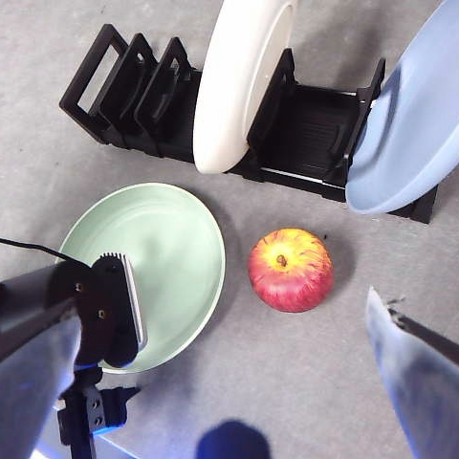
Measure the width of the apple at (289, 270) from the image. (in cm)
7.0 cm
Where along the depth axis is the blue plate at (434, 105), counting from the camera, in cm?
34.9 cm
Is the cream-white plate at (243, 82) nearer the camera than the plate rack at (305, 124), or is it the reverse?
the cream-white plate
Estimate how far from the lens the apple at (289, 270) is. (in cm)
35.4 cm
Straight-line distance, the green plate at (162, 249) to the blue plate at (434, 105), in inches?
11.6 in
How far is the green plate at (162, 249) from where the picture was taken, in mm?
472 mm
